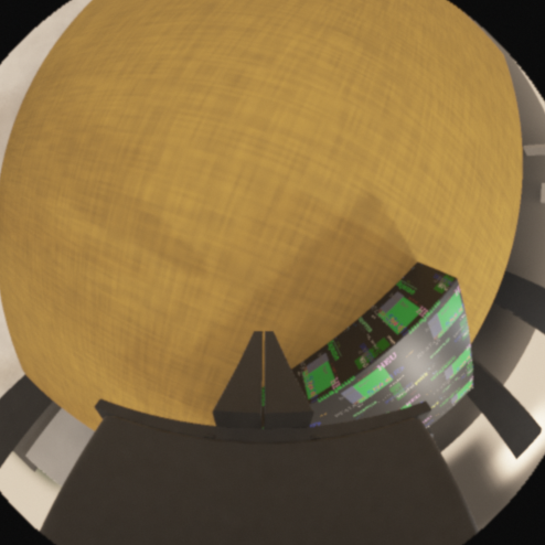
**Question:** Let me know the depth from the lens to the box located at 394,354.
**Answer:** The camera sees the box located at 394,354 at a depth of 12.2 centimetres.

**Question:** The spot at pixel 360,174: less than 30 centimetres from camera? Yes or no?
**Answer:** yes

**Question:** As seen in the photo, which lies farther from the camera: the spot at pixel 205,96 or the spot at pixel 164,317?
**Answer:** For the spot at pixel 205,96 versus the spot at pixel 164,317, the deeper object is the spot at pixel 164,317.

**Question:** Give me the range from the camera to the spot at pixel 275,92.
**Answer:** The spot at pixel 275,92 lies at roughly 11.8 centimetres from the camera.

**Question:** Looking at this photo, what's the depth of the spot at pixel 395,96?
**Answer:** The camera is separated from the spot at pixel 395,96 by 11.7 centimetres.

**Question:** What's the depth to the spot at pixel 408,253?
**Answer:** From the lens, the spot at pixel 408,253 is about 15.6 centimetres away.

